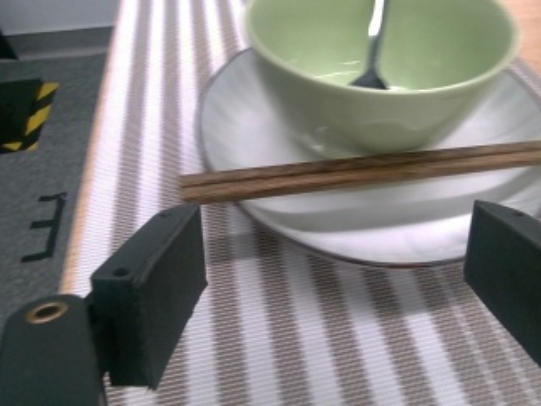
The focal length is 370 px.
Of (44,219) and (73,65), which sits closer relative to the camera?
(44,219)

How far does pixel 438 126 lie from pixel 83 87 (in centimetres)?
142.3

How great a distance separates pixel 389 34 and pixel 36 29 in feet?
5.42

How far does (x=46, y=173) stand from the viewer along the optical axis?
1.08 m

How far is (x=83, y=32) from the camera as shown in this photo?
1458 mm

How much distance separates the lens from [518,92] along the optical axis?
0.626 feet

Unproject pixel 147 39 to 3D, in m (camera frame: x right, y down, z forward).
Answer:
(-0.096, -0.129, 0.296)

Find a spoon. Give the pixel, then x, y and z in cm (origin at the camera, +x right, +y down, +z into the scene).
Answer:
[374,51], at (5.7, -8.2, 19.5)

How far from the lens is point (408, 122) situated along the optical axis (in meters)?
0.14

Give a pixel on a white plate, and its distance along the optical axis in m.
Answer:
(413,229), 0.168 m

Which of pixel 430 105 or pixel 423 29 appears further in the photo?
pixel 423 29

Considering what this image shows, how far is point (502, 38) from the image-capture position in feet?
0.50

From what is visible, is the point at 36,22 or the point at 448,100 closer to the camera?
the point at 448,100

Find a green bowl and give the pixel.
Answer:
(431, 56)

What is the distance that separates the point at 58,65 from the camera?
1.42m

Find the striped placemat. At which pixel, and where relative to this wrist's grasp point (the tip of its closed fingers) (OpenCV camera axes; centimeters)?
(295,339), offset (-0.8, 4.8, 3.6)

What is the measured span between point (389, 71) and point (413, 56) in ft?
0.05

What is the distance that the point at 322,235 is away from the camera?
0.545 feet

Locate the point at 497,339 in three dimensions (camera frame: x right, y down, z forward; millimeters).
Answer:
(93, 56, 143)

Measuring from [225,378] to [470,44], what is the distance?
191 mm

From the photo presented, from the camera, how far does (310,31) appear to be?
8.01 inches
